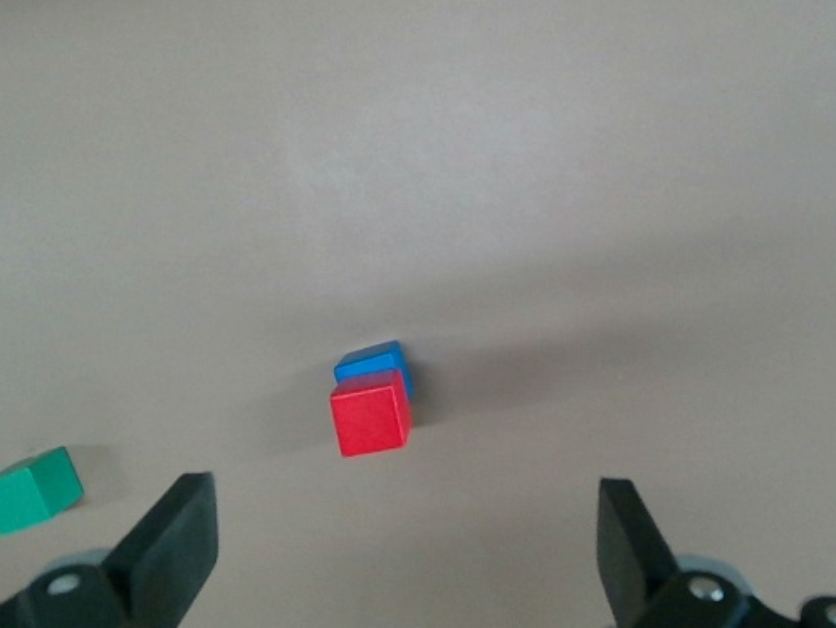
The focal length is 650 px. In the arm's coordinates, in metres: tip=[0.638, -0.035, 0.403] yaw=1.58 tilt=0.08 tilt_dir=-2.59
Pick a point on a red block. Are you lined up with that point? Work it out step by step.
Red block: at (371, 410)
Where the gripper would land: (458, 300)
Error right in the image: about -0.061 m
Error up in the image: about -0.068 m
Image right, in the arm's axes = (cos(yaw), sin(yaw)) = (cos(1.58), sin(1.58)) = (-0.009, 1.000)
Image up, in the arm's axes = (-sin(yaw), cos(yaw)) = (-1.000, -0.009)
Move = error right * image right + error up * image up = -0.061 * (-0.009, 1.000) + (-0.068) * (-1.000, -0.009) = (0.069, -0.060) m
Target = tip + move = (0.638, -0.035) + (0.069, -0.060) = (0.707, -0.095) m
Length of the move = sqrt(0.069^2 + (-0.060)^2) = 0.091 m
Lined up (within 0.02 m)? 0.091 >= 0.02, so no
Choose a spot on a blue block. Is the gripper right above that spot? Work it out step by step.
Blue block: at (381, 356)
Where the gripper would land: (458, 300)
Error right in the image: about -0.060 m
Error up in the image: about -0.040 m
Image right, in the arm's axes = (cos(yaw), sin(yaw)) = (cos(1.58), sin(1.58)) = (-0.009, 1.000)
Image up, in the arm's axes = (-sin(yaw), cos(yaw)) = (-1.000, -0.009)
Move = error right * image right + error up * image up = -0.060 * (-0.009, 1.000) + (-0.040) * (-1.000, -0.009) = (0.041, -0.060) m
Target = tip + move = (0.638, -0.035) + (0.041, -0.060) = (0.679, -0.095) m
Length of the move = sqrt(0.041^2 + (-0.060)^2) = 0.073 m
Lined up (within 0.02 m)? 0.073 >= 0.02, so no
